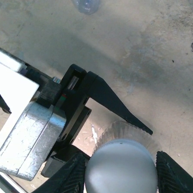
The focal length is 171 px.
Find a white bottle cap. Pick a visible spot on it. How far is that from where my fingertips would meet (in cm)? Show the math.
Where the fingertips would meet: pixel (120, 161), depth ≈ 9.6 cm
White bottle cap: pixel (121, 174), depth ≈ 9.0 cm
Ahead = object depth - fingertip depth = 9.0 - 9.6 = -0.6 cm
Right of the fingertips ≈ 0.0 cm
Down from the fingertips ≈ 0.5 cm
Distance = √(ahead² + right² + down²) = √((-0.6)² + 0.0² + 0.5²) = 0.8 cm
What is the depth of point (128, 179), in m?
0.09
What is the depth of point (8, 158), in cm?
9.0
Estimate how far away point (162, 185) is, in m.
0.08
